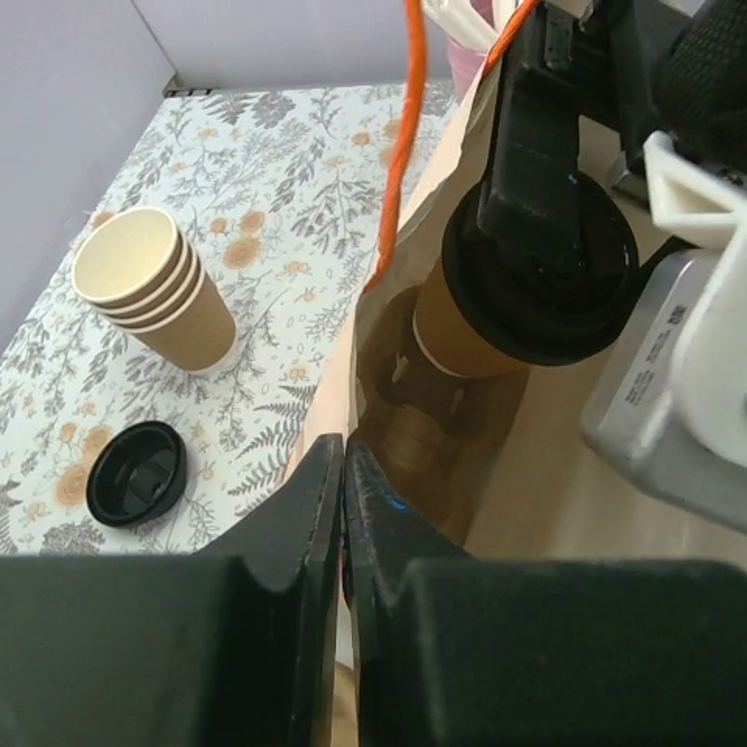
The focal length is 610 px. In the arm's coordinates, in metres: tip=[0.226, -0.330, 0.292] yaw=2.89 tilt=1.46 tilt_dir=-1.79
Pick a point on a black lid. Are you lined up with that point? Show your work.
Black lid: pixel (137, 478)
Where the gripper would land if lowered straight down: (343, 452)
Offset right in the image ~ -0.257 m
Offset up in the image ~ 0.136 m (measured parallel to the ground, though from here the point appears below the landing spot)
Image right, in the arm's axes = (cos(yaw), sin(yaw)) = (cos(2.89), sin(2.89)) = (-0.969, 0.249)
Image up, in the arm's axes = (-sin(yaw), cos(yaw)) = (-0.249, -0.969)
Move = offset right * image right + offset up * image up = -0.257 * (-0.969, 0.249) + 0.136 * (-0.249, -0.969) = (0.215, -0.196) m
Target = tip + move = (0.226, -0.330) + (0.215, -0.196) = (0.441, -0.526) m
Length of the move = sqrt(0.215**2 + (-0.196)**2) = 0.291 m
Lined up (within 0.02 m)? 0.291 >= 0.02, so no
